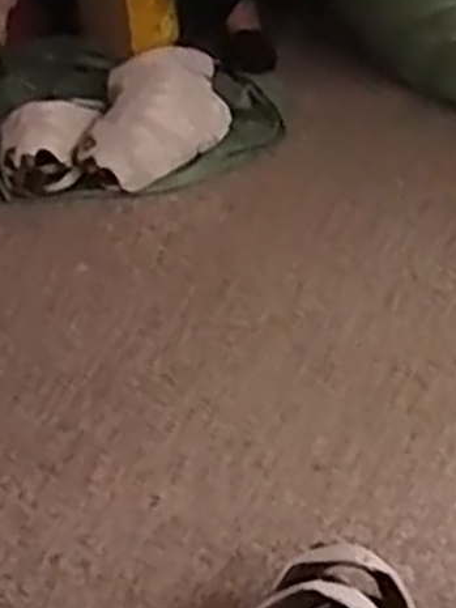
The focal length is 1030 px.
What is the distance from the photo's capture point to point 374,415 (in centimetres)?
121.7

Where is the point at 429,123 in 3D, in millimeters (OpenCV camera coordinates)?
(340, -304, 1779)

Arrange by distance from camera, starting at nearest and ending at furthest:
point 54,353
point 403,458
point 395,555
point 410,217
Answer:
point 395,555, point 403,458, point 54,353, point 410,217

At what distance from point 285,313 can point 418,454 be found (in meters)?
0.292

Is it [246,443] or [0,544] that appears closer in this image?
[0,544]

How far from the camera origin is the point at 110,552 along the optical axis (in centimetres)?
106.9

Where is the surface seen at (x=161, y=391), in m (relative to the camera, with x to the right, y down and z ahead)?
(-0.082, 0.109, 1.263)

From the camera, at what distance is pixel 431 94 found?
6.089ft

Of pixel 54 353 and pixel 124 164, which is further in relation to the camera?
pixel 124 164

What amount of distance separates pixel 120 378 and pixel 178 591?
0.331 metres

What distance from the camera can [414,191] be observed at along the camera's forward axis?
1.599 m

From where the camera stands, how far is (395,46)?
70.80 inches

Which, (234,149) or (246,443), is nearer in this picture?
(246,443)

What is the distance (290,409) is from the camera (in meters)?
1.232

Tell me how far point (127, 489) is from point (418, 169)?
30.67 inches

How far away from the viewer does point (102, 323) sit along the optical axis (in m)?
1.360

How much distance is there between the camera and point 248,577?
41.11 inches

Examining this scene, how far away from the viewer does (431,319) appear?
4.463 ft

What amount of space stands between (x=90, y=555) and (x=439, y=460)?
1.317 ft

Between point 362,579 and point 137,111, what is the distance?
812mm

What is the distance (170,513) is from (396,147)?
0.840m

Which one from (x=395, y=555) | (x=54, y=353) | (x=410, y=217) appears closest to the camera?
(x=395, y=555)

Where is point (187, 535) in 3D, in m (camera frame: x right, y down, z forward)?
(-0.043, 0.248, 1.091)
